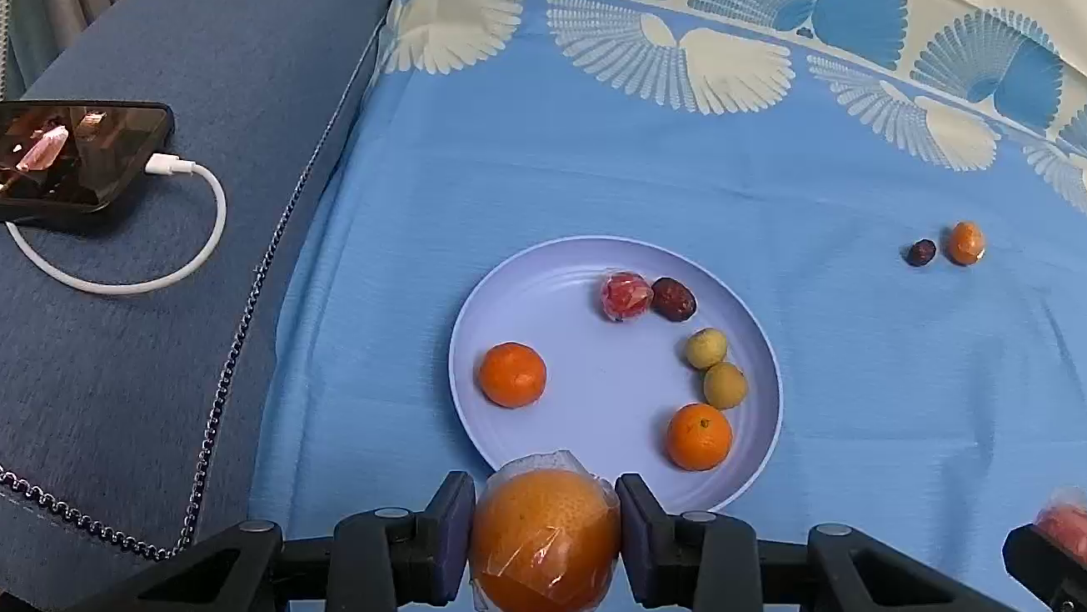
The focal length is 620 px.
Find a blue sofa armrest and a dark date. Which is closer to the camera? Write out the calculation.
Blue sofa armrest: pixel (184, 135), depth: about 26.7 cm
Dark date: pixel (674, 299), depth: about 39.5 cm
Compare the depths: 26.7 < 39.5
Closer: blue sofa armrest
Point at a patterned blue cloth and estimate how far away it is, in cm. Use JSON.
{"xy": [857, 364], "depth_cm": 40.6}
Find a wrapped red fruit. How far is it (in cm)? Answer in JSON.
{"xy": [624, 295], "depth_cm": 38.4}
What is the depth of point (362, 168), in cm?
44.7
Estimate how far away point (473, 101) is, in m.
0.526
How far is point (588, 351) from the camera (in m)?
0.384
